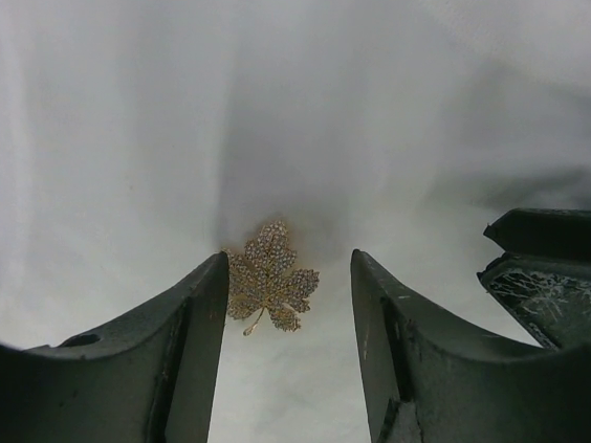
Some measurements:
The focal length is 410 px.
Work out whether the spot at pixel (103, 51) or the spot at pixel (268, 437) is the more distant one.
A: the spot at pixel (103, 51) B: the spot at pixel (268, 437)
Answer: B: the spot at pixel (268, 437)
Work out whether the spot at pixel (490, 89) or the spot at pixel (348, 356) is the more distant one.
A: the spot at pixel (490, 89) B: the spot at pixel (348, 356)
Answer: B: the spot at pixel (348, 356)
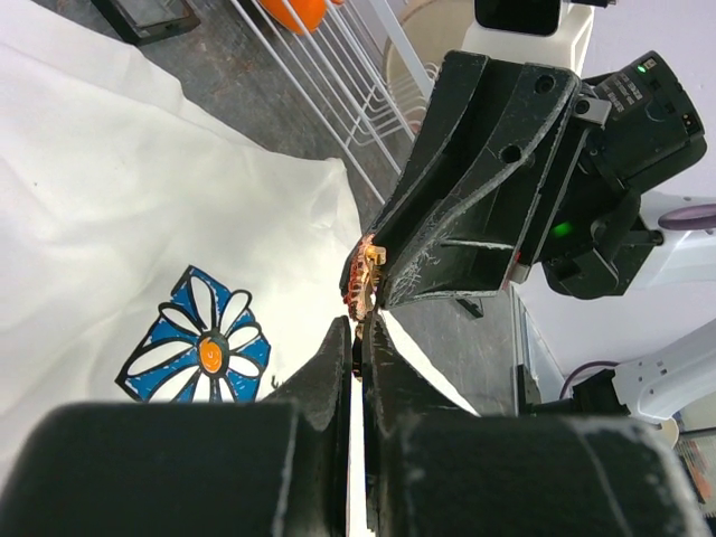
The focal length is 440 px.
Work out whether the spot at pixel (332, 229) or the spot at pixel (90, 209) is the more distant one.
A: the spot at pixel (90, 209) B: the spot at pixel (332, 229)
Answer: B: the spot at pixel (332, 229)
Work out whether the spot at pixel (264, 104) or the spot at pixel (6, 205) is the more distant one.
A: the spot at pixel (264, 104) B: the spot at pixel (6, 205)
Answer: A: the spot at pixel (264, 104)
